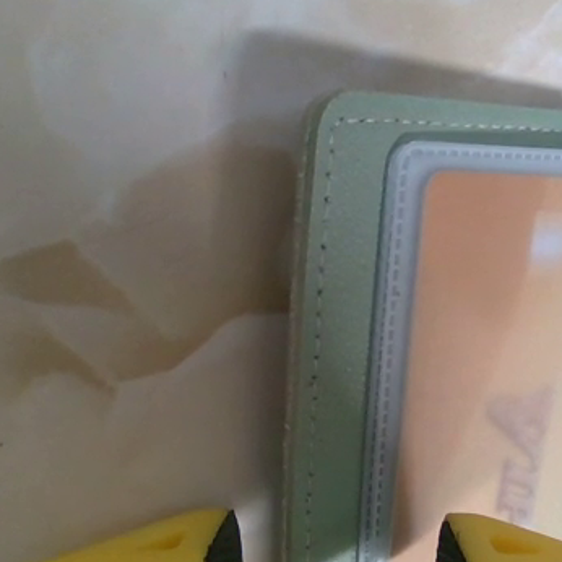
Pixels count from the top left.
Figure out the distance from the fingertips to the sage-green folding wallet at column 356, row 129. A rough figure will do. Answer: Close to 6 centimeters.
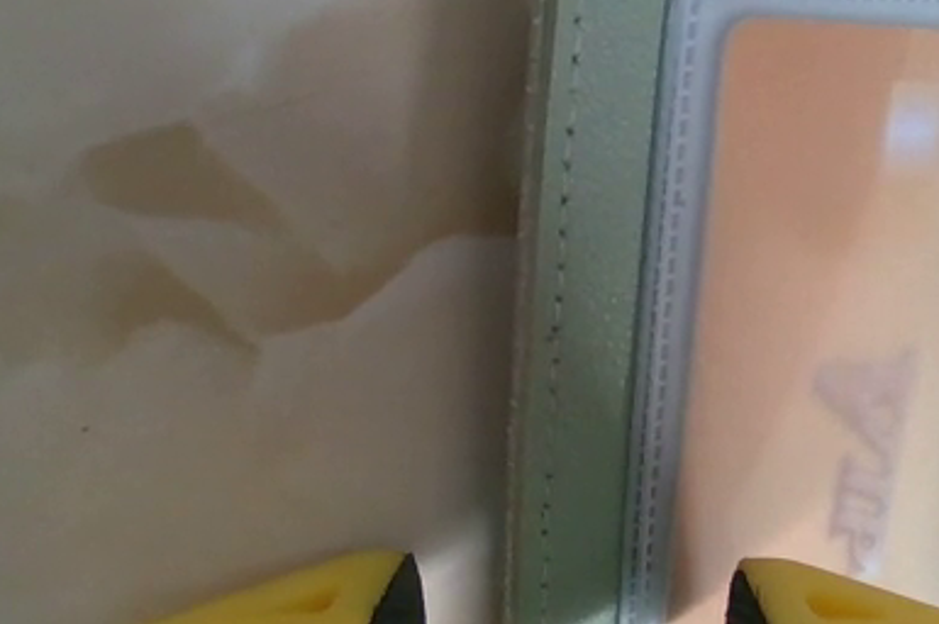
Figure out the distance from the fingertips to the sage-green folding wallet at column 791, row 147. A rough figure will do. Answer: Close to 5 centimeters.
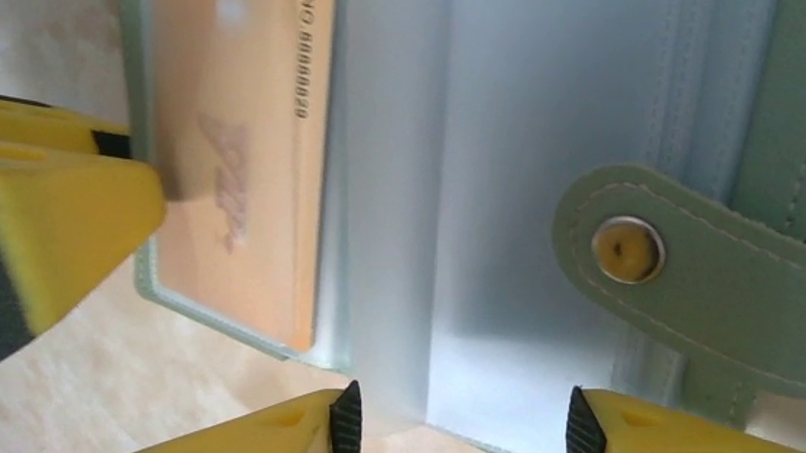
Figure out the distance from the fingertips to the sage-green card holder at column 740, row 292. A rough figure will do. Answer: Close to 5 centimeters.
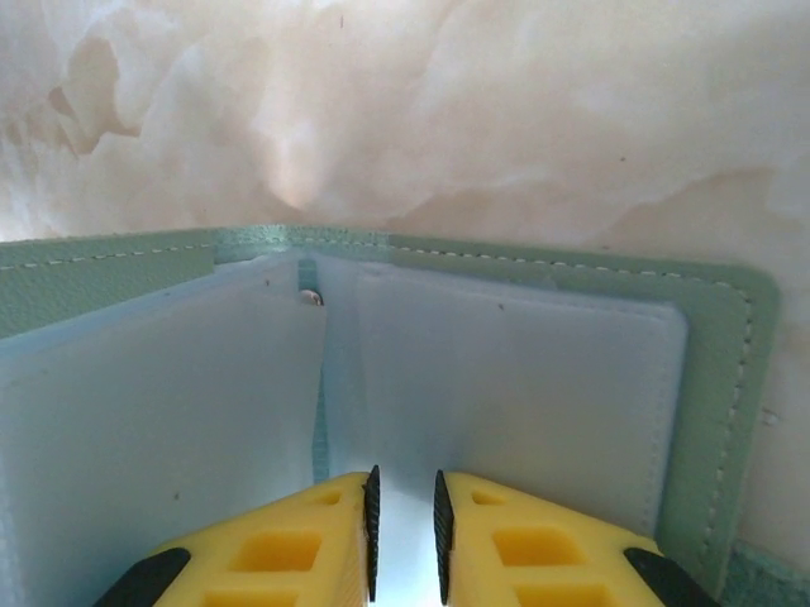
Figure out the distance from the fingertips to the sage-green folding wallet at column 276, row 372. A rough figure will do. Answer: Close to 3 centimeters.
